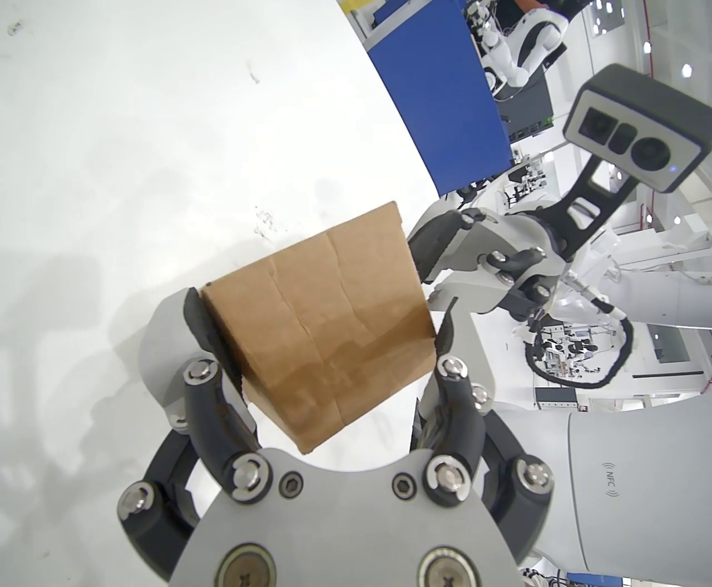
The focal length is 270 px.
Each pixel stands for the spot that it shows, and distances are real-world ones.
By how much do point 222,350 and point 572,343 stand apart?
7886 mm

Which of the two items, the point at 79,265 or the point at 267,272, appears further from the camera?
the point at 79,265

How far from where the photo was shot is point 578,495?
294 millimetres

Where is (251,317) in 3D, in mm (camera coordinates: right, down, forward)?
(-35, 6, 97)

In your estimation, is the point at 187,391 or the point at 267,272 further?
the point at 267,272

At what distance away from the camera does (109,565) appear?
4.10 inches

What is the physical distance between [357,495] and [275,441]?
0.148 m

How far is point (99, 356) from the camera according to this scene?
0.119 metres

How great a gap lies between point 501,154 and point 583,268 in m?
0.997

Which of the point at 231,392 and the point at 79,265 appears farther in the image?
the point at 79,265

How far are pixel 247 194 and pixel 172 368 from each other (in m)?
0.156

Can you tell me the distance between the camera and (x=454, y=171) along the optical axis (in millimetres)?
1080

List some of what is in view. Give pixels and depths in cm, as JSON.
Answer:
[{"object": "carton", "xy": [319, 314], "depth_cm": 10.5}]

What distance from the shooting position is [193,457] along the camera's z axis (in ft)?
0.278

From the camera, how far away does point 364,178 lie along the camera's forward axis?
0.337 m

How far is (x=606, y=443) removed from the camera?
1.025 ft

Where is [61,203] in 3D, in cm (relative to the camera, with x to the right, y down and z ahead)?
(-13.5, -4.6, 11.6)

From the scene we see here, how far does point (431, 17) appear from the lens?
71.0 cm
